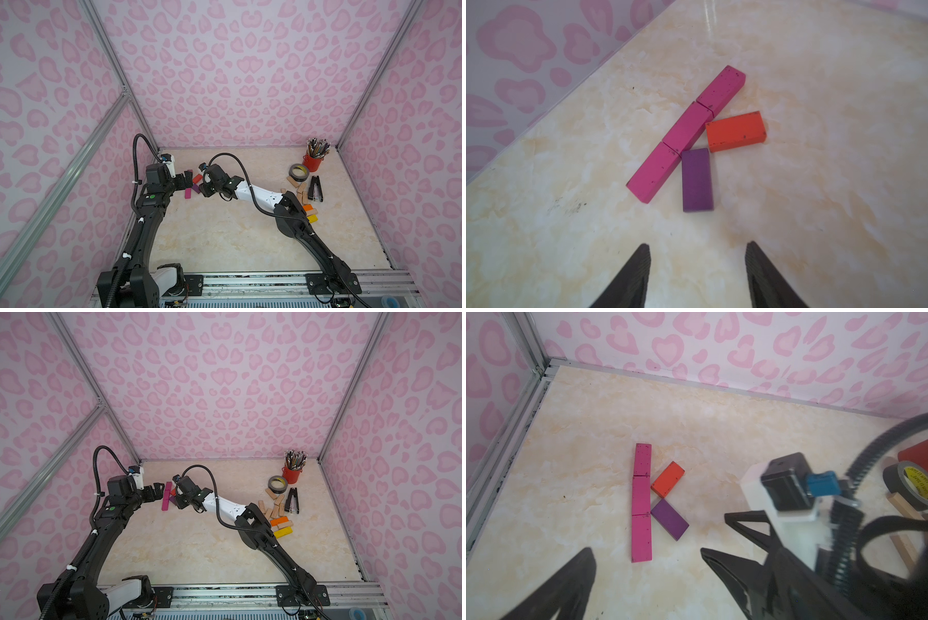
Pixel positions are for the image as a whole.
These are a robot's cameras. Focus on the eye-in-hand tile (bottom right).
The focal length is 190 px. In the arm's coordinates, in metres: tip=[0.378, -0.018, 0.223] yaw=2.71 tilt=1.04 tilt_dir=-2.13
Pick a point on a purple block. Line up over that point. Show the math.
Purple block: at (669, 520)
Going straight down, the gripper lands at: (653, 570)
Error right in the image: about 0.019 m
Error up in the image: about 0.064 m
Image right, in the arm's axes = (cos(yaw), sin(yaw)) = (cos(2.71), sin(2.71)) = (-0.908, 0.418)
Image up, in the arm's axes = (-sin(yaw), cos(yaw)) = (-0.418, -0.908)
Move = error right * image right + error up * image up = 0.019 * (-0.908, 0.418) + 0.064 * (-0.418, -0.908) = (-0.044, -0.050) m
Target = tip + move = (0.378, -0.018) + (-0.044, -0.050) = (0.334, -0.068) m
Length of the move = sqrt((-0.044)^2 + (-0.050)^2) = 0.067 m
Lined up to begin with (within 0.02 m)? 0.067 >= 0.02, so no
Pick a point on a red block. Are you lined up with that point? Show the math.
Red block: at (668, 478)
Going straight down, the gripper lands at: (653, 570)
Error right in the image: about 0.014 m
Error up in the image: about 0.128 m
Image right, in the arm's axes = (cos(yaw), sin(yaw)) = (cos(2.71), sin(2.71)) = (-0.908, 0.418)
Image up, in the arm's axes = (-sin(yaw), cos(yaw)) = (-0.418, -0.908)
Move = error right * image right + error up * image up = 0.014 * (-0.908, 0.418) + 0.128 * (-0.418, -0.908) = (-0.066, -0.110) m
Target = tip + move = (0.378, -0.018) + (-0.066, -0.110) = (0.312, -0.128) m
Length of the move = sqrt((-0.066)^2 + (-0.110)^2) = 0.128 m
Lined up (within 0.02 m)? 0.128 >= 0.02, so no
